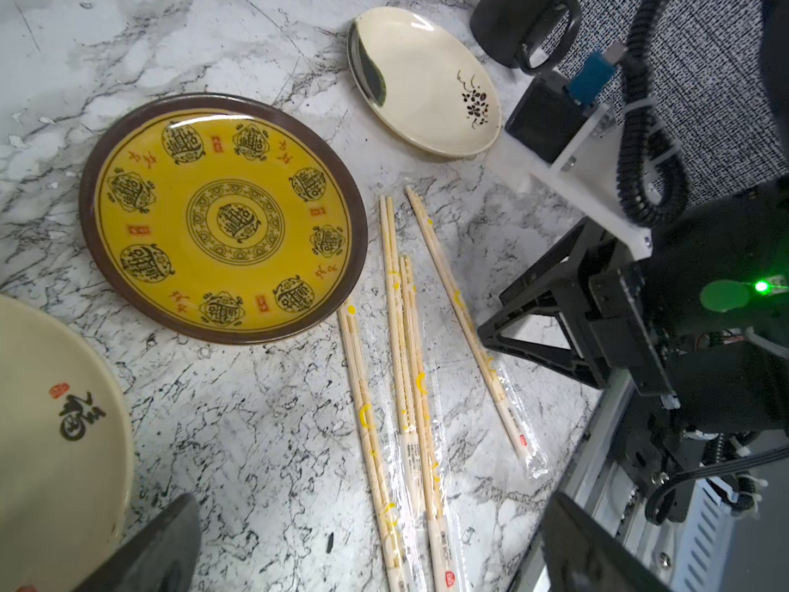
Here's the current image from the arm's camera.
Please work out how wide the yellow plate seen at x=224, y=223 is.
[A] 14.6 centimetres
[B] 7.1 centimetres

[A]

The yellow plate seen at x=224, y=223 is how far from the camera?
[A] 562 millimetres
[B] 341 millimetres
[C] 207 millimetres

[C]

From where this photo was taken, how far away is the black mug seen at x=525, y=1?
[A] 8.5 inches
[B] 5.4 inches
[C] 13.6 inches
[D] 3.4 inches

[C]

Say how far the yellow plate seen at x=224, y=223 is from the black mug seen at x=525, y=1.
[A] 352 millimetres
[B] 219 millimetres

[A]

